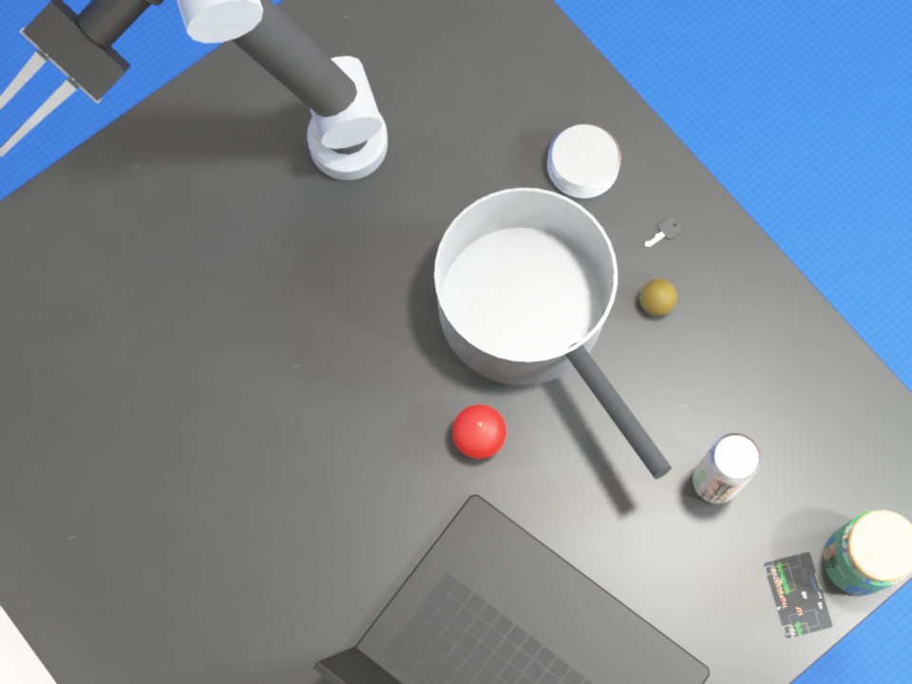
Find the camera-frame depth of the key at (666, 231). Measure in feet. About 6.0 ft.
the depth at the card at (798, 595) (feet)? About 5.6 ft.
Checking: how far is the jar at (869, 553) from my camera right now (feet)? About 5.3 ft.
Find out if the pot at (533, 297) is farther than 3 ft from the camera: Yes.
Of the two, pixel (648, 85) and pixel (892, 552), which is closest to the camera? Pixel (892, 552).
